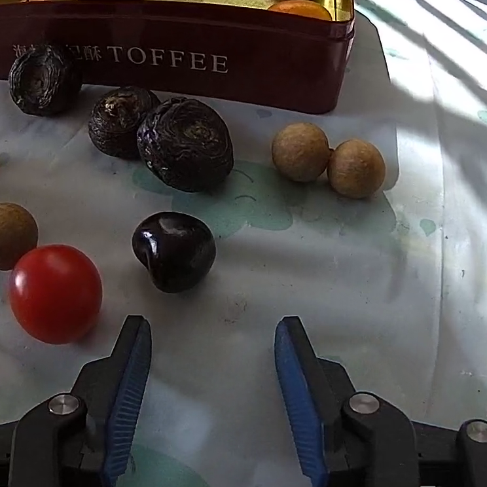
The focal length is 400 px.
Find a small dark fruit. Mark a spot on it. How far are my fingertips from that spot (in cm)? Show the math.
Where the fingertips would meet: pixel (214, 336), depth ≈ 12.9 cm
Small dark fruit: pixel (172, 245), depth ≈ 12.5 cm
Forward = object depth - fingertip depth = 12.5 - 12.9 = -0.4 cm
Right of the fingertips ≈ -1.3 cm
Down from the fingertips ≈ -3.0 cm
Total distance = sqrt(forward^2 + right^2 + down^2) = sqrt((-0.4)^2 + (-1.3)^2 + (-3.0)^2) = 3.3 cm
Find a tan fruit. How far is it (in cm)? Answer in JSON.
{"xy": [4, 230], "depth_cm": 12.7}
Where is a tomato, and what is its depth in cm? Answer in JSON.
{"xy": [55, 287], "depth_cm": 11.0}
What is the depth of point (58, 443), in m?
0.07
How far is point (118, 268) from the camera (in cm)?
14.1
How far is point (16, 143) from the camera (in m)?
0.18
